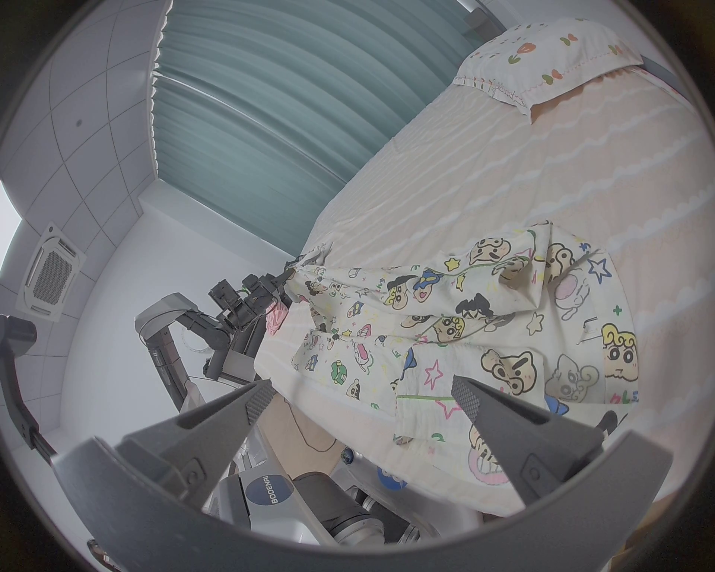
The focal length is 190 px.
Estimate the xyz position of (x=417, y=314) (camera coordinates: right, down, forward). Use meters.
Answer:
(0.079, 0.036, 0.244)

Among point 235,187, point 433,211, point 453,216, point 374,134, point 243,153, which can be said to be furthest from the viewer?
point 235,187

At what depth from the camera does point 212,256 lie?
7.436ft

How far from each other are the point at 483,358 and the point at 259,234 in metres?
3.027

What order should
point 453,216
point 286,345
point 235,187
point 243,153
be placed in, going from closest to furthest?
point 453,216 < point 286,345 < point 243,153 < point 235,187

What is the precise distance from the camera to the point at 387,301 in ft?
0.965

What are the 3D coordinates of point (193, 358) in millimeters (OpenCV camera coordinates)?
(-2184, 954, 2010)

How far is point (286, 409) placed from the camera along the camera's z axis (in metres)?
1.469

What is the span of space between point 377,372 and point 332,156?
5.786ft

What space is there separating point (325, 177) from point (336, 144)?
0.342 meters

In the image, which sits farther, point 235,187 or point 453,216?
point 235,187

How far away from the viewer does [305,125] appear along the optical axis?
126.1cm

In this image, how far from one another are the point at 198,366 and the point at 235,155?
2616 mm

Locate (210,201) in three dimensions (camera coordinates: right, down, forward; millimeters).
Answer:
(-2068, -1201, 2173)

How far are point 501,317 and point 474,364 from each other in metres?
0.069

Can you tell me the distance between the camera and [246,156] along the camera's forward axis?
1.542 meters

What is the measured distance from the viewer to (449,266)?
244mm

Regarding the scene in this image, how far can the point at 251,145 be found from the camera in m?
1.434

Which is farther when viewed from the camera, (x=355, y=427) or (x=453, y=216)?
(x=453, y=216)

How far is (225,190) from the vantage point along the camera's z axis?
196.6 centimetres

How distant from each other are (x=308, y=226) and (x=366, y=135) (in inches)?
50.80

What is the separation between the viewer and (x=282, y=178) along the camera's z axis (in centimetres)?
173.9
